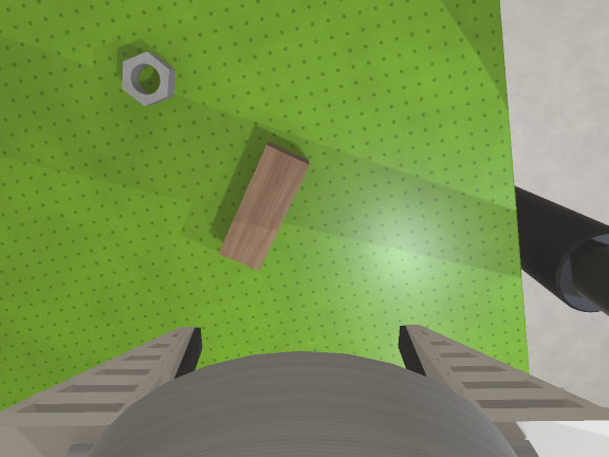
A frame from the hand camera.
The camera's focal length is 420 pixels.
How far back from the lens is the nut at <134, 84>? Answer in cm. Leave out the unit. 36.7
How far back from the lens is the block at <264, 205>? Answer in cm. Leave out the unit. 38.6
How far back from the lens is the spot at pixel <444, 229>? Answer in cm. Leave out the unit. 42.8
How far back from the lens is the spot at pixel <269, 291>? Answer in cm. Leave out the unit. 44.5
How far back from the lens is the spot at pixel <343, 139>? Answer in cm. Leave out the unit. 39.8
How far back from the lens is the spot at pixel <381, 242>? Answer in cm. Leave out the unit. 43.1
